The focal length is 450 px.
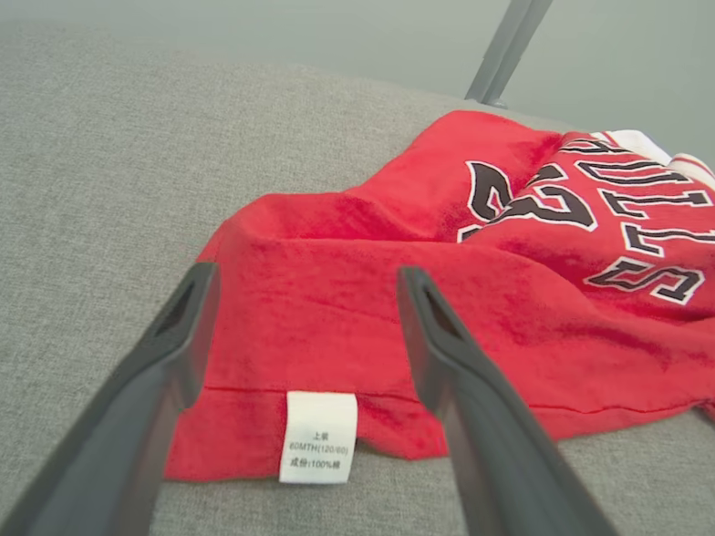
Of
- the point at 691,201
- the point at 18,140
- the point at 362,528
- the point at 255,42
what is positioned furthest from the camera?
the point at 255,42

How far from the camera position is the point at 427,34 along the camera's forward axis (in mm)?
657

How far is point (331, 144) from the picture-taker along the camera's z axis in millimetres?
296

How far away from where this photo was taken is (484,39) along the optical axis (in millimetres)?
674

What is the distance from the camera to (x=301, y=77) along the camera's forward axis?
1.182 feet

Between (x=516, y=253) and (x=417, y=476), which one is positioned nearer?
(x=417, y=476)

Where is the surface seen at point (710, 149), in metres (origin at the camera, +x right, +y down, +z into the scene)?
(0.638, -0.216, 0.873)

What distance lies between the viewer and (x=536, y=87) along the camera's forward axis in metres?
0.76

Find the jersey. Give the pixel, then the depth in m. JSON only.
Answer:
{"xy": [350, 335], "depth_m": 0.178}

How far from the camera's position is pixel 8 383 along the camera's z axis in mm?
147

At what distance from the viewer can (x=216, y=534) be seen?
144 mm

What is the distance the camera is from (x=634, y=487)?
0.20 m

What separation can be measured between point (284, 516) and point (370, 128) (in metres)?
0.26

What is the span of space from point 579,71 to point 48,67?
0.75m

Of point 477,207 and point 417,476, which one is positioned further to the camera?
point 477,207

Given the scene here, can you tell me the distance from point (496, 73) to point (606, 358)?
2.022 feet

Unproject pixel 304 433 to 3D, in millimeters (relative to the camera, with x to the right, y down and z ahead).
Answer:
(-18, 56, 150)

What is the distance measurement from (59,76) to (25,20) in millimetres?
119
